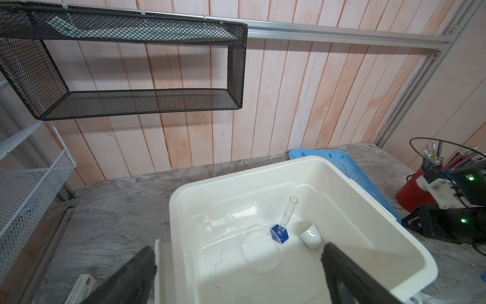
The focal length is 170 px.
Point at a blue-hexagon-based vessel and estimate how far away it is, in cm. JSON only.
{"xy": [282, 223], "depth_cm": 38.4}
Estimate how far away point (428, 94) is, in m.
0.623
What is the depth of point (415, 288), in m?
0.200
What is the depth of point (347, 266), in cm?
7.4
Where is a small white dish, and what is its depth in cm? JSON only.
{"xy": [311, 235], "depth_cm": 38.5}
